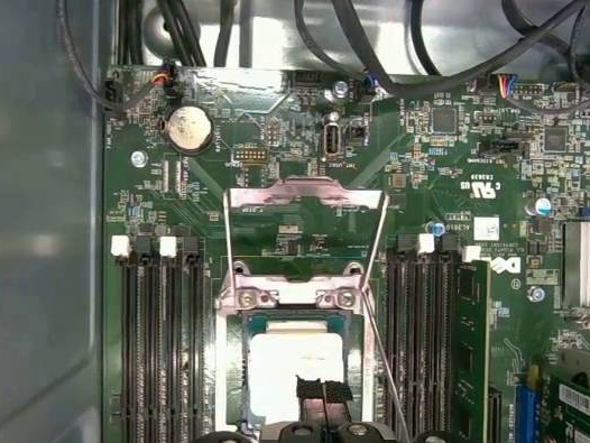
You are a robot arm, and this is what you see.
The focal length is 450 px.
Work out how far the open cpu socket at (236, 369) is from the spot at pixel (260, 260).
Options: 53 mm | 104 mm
53 mm
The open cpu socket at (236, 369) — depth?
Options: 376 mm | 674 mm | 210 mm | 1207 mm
210 mm
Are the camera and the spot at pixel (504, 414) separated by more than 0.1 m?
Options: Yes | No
Yes
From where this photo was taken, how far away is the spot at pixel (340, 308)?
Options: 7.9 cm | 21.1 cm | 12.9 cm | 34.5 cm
21.1 cm
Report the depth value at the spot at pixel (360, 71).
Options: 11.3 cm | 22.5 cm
22.5 cm
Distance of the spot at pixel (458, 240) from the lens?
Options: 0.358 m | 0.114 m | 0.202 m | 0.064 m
0.202 m
